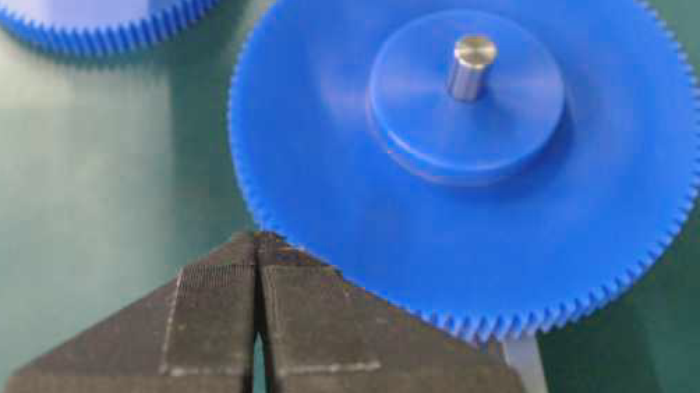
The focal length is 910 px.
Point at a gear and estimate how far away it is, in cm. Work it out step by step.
Position in the image: (502, 212)
Opposite edges: (267, 15), (678, 229)
Apparent size = √((678 - 267)² + (229 - 15)²) = 463 px
Real size ≈ 14.5 cm
Distance from the camera = focal length · real size / apparent size = 910 · 14.5 / 463 = 28.5 cm
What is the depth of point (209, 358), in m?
0.101
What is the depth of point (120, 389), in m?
0.091
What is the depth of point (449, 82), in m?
0.275
